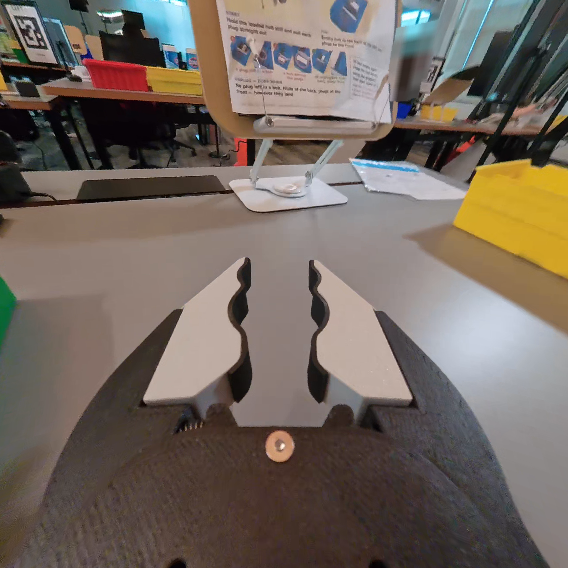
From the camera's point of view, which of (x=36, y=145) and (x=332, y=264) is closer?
(x=332, y=264)

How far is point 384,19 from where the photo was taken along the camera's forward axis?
36.6cm

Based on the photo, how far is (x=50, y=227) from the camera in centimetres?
33.5

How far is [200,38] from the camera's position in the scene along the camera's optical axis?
285mm

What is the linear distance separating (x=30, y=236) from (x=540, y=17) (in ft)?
5.13

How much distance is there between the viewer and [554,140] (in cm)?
267.0

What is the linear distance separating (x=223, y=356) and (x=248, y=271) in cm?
5.3

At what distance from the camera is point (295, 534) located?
0.04 m

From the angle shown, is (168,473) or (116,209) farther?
(116,209)

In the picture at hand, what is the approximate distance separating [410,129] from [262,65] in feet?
7.83

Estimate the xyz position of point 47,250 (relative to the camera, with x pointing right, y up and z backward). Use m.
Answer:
(-0.294, 0.042, -0.296)

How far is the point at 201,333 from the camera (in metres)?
0.08

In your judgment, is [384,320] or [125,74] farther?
[125,74]

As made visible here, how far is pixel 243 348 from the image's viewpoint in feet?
0.25

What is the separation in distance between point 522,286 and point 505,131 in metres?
3.38

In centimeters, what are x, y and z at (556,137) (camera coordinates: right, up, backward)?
(301.4, 161.9, -263.8)

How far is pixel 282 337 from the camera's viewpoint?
23.1 cm

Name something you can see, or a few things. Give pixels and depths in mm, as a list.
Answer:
- document stand (289, 192): 489 mm
